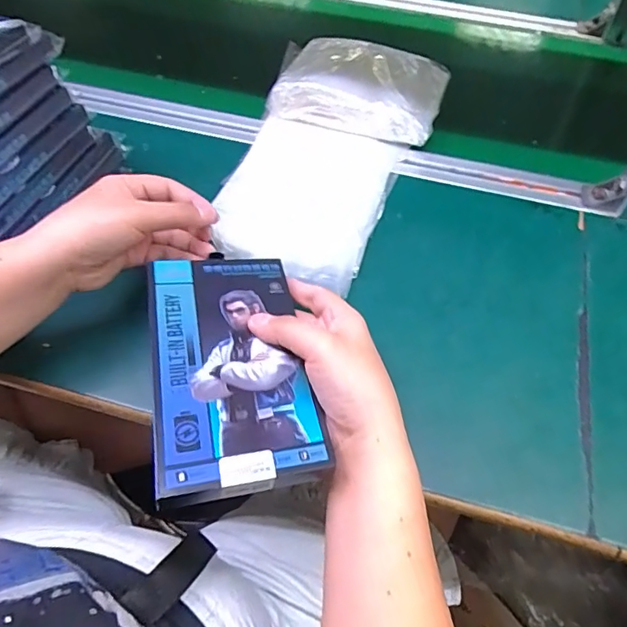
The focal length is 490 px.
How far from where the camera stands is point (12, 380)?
384 millimetres

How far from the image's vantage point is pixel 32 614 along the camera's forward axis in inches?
7.71

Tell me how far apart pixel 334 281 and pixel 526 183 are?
23.8 centimetres

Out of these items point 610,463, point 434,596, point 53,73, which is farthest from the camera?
point 53,73

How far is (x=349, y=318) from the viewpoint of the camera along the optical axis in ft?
1.071

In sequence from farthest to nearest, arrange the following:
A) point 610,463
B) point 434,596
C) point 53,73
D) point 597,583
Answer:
1. point 597,583
2. point 53,73
3. point 610,463
4. point 434,596

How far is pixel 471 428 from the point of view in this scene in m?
0.346

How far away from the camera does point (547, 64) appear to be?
63.7 centimetres

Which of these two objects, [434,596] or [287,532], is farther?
[287,532]

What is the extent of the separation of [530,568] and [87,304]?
25.11 inches

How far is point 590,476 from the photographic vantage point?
1.066 ft

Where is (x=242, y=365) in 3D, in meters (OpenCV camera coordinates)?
(-0.042, 0.031, 0.308)

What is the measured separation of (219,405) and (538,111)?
2.261 feet

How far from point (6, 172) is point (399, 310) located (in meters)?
0.318

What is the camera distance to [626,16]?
22.95 inches

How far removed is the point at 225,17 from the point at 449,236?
1.894 feet

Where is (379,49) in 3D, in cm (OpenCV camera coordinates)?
(7.7, -30.2, 53.6)

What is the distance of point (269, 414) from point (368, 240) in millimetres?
200

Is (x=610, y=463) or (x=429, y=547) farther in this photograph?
(x=610, y=463)

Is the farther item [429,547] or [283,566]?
[283,566]

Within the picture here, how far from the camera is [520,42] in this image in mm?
639

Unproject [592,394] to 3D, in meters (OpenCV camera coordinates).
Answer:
(0.209, 0.060, 0.353)

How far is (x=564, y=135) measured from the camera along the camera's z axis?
2.466 ft
